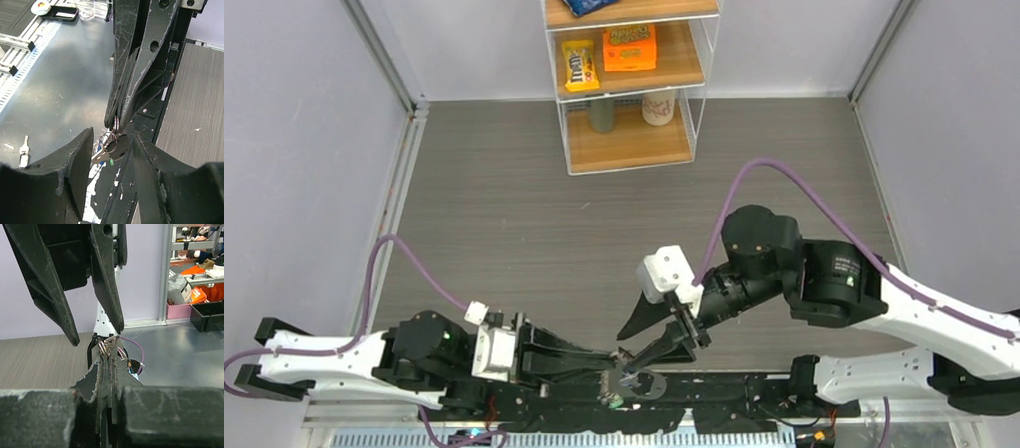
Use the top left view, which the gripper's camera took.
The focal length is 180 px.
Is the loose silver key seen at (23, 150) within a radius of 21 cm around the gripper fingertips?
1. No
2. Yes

1.

